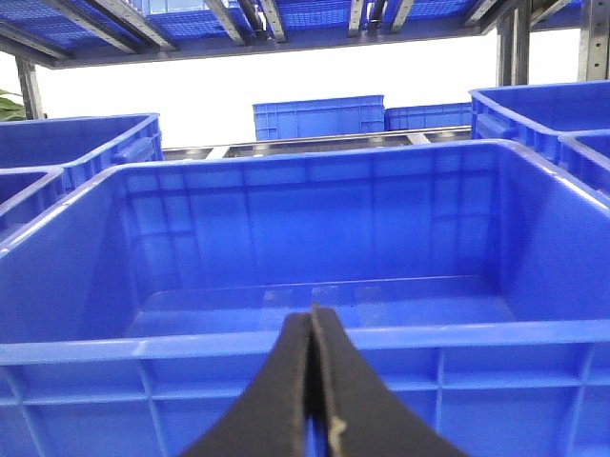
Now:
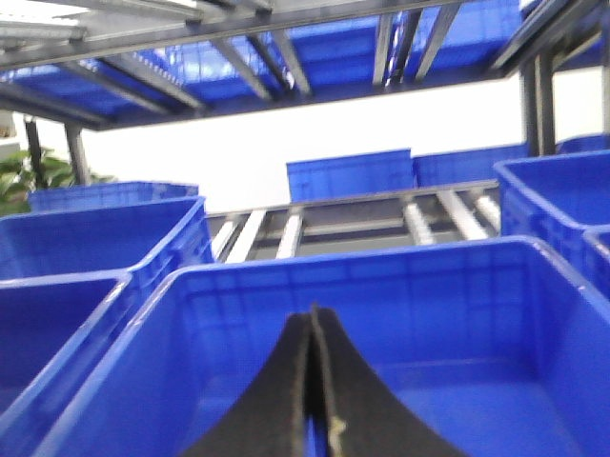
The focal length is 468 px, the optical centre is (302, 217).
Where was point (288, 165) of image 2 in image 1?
[255, 106]
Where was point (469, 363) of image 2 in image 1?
[430, 278]
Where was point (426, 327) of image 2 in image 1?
[388, 239]
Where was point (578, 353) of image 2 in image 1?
[547, 250]
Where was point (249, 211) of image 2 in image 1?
[211, 147]
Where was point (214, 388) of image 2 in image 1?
[158, 300]
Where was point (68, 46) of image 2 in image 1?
out of view
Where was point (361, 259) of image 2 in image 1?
[322, 159]
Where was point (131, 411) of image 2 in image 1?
[48, 299]
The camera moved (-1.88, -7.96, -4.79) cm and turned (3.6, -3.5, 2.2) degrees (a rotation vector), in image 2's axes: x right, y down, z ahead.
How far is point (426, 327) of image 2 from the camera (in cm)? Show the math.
In image 1: (388, 239)
Lens distortion: small
Without the rotation = (388, 239) rotated by (-3.6, 3.5, -2.2) degrees = (420, 265)
Disparity in y = 265 - 327 = -62 px
Pixels from centre = 265 - 217 = 48 px
Depth = (focal length * move down - pixels from centre * move ahead) / disparity = (468 * (-7.96) - 48 * (-4.79)) / (-62) = (-3725.28 - (-229.92)) / (-62) = -3495.36 / (-62) = 56.4 cm
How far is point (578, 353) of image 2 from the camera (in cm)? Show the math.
In image 1: (547, 250)
Lens distortion: small
Without the rotation = (547, 250) rotated by (-3.6, 3.5, -2.2) degrees = (588, 271)
Disparity in y = 271 - 353 = -82 px
Pixels from centre = 271 - 217 = 54 px
Depth = (focal length * move down - pixels from centre * move ahead) / disparity = (468 * (-7.96) - 54 * (-4.79)) / (-82) = (-3725.28 - (-258.66)) / (-82) = -3466.62 / (-82) = 42.3 cm
